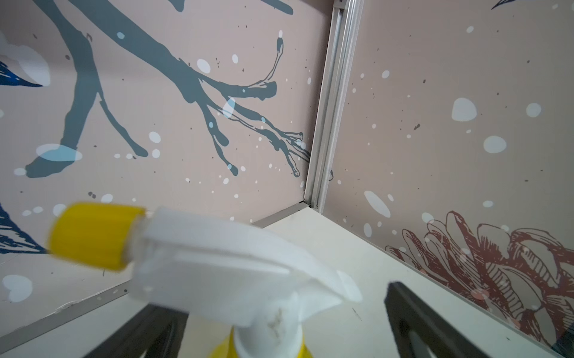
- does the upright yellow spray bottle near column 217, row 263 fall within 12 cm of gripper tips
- Yes
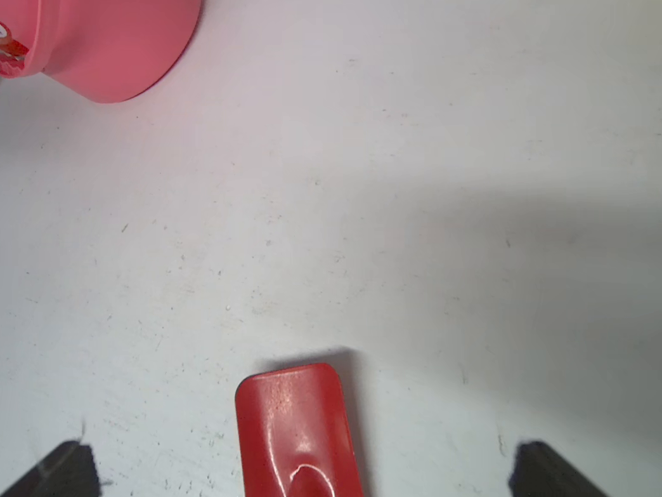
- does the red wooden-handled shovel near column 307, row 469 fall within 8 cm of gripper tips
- No
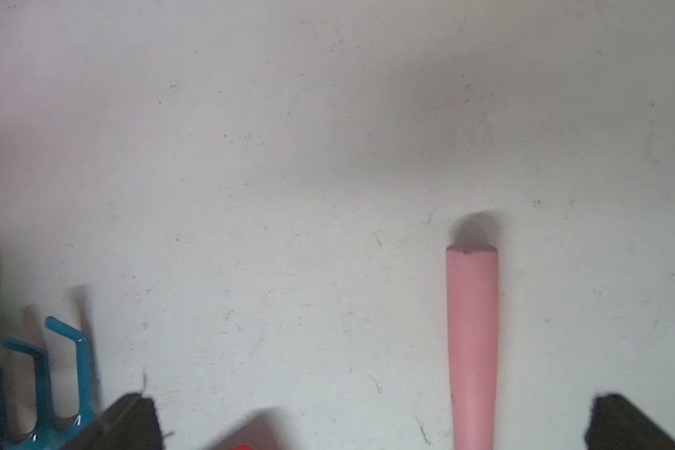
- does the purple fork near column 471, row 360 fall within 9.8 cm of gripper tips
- No
